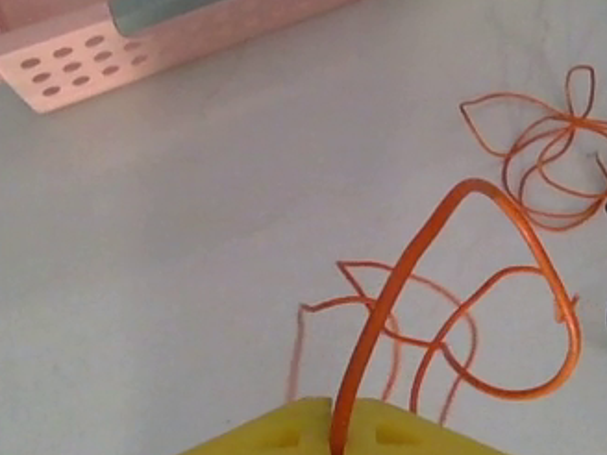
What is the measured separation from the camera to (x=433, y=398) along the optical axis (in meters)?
0.334

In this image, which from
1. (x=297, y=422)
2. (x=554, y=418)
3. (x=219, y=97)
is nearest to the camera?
(x=297, y=422)

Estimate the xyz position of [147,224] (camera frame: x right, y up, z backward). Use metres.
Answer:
(-0.075, 0.002, -0.356)

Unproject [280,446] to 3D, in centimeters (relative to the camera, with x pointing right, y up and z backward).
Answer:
(-0.2, -2.3, -8.1)

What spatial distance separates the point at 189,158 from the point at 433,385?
160 millimetres

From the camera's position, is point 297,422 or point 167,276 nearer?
point 297,422

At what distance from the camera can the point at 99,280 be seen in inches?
13.75

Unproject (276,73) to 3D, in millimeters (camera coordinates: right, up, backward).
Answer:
(-14, 81, -376)

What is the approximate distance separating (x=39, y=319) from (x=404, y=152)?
0.191 meters

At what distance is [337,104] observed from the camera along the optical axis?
0.372 metres

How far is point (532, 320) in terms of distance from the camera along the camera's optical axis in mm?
343

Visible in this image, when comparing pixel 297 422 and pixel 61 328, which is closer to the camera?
pixel 297 422

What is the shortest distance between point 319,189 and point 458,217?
6.9 centimetres

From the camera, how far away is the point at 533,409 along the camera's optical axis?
33.2cm

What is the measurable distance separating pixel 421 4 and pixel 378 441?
34.2cm

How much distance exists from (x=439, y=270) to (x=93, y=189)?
17.3cm

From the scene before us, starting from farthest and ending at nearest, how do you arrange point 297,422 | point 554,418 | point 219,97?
point 219,97
point 554,418
point 297,422

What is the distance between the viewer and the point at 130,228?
355 mm

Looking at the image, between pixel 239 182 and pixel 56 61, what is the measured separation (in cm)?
10.2

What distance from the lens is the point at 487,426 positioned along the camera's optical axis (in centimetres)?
33.1

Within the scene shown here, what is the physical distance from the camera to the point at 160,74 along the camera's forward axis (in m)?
0.376

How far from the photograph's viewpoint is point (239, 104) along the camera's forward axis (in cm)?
37.2

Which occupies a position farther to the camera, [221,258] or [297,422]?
[221,258]
